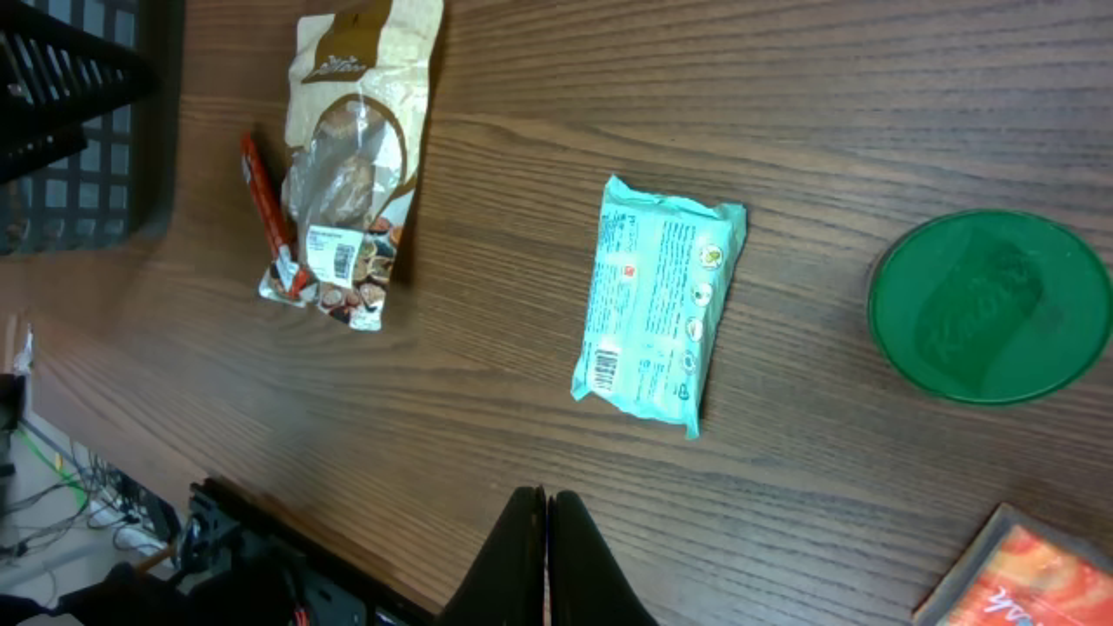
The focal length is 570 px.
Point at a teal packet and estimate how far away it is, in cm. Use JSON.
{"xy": [670, 240], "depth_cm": 28.9}
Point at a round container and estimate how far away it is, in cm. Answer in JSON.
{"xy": [992, 293], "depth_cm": 18.0}
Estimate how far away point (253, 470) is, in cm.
51.9
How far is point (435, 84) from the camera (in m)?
0.384
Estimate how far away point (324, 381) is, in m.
0.462
